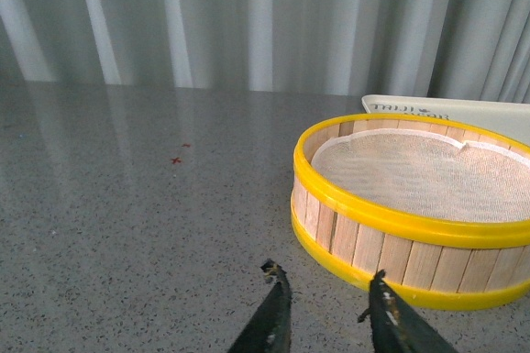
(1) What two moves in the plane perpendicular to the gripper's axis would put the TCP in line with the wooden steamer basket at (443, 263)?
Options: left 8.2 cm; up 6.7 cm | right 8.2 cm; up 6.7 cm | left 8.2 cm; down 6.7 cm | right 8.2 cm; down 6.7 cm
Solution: right 8.2 cm; down 6.7 cm
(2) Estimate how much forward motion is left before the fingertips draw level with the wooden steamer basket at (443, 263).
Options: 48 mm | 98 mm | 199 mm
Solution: 98 mm
